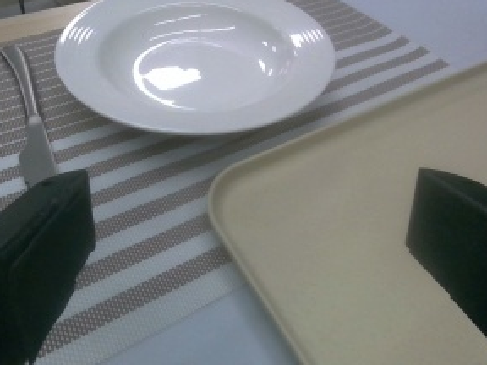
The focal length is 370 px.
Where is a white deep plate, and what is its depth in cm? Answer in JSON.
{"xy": [195, 58], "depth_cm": 31.8}
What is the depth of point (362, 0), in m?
0.412
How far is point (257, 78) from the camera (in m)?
0.299
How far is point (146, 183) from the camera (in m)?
0.232
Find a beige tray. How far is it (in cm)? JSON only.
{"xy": [310, 203], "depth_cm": 22.5}
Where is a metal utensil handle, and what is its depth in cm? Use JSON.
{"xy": [12, 53], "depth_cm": 31.4}
